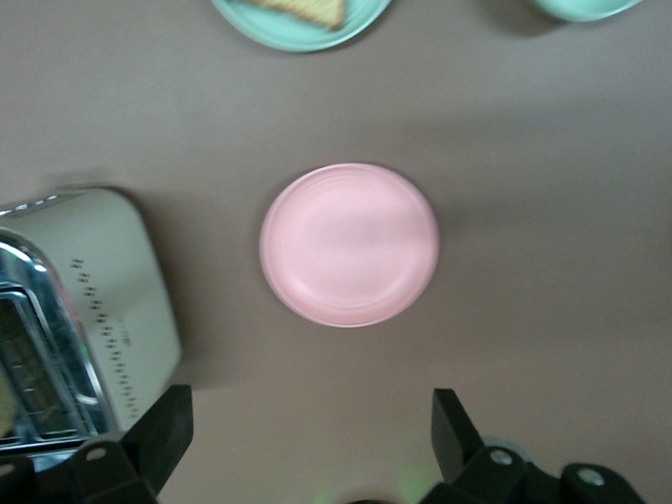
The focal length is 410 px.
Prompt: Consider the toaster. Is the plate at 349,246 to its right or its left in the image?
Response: right

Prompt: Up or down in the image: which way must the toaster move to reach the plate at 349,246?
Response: up

